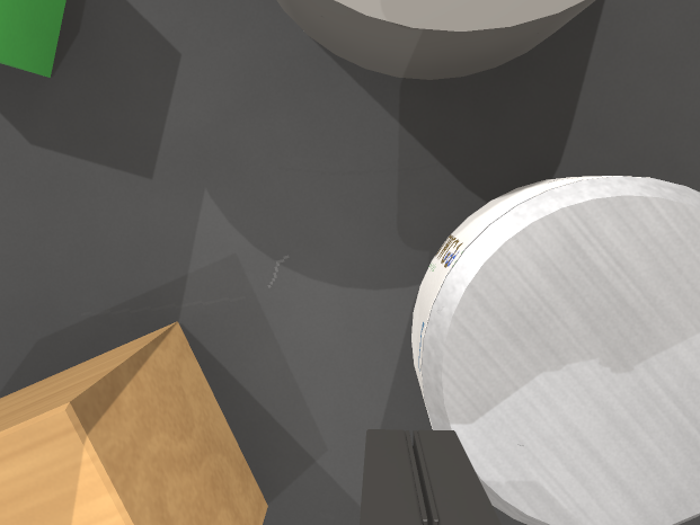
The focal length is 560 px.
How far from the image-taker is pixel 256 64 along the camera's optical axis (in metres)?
0.149

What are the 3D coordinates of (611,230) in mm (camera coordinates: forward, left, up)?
(119, -55, 7)

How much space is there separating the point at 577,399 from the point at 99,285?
0.420 feet

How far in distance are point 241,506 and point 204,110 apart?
0.349ft

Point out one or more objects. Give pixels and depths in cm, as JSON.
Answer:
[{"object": "block", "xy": [120, 448], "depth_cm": 10.9}, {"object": "can", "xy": [576, 352], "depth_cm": 12.3}]

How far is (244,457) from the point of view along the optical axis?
0.538ft

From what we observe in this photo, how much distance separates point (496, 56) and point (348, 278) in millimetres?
68

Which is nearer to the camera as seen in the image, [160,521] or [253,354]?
[160,521]

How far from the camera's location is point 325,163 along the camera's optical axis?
153 mm

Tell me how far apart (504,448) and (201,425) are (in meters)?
0.076

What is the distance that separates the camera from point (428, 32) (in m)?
0.103

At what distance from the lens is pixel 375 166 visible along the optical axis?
0.153 meters

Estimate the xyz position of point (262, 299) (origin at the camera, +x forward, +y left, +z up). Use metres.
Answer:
(0.158, 0.025, -0.010)

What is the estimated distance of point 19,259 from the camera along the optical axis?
0.158 metres

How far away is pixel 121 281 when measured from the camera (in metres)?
0.159

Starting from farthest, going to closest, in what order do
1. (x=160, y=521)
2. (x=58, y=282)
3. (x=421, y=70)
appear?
1. (x=58, y=282)
2. (x=421, y=70)
3. (x=160, y=521)

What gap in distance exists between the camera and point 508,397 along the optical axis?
0.124m

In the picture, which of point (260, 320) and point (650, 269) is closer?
point (650, 269)
